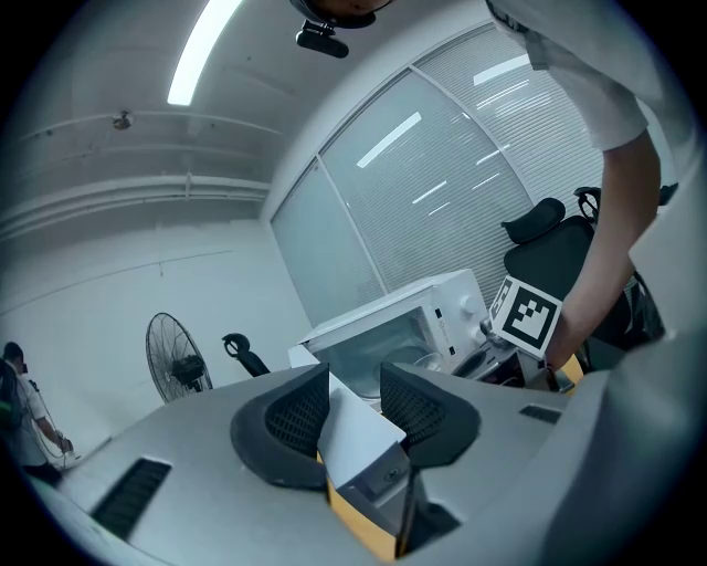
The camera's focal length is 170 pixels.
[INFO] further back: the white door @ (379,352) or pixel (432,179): pixel (432,179)
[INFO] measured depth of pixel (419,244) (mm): 1007
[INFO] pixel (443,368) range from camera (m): 0.350
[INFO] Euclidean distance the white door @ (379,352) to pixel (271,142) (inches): 99.3
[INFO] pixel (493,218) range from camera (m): 0.724
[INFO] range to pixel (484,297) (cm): 83.3
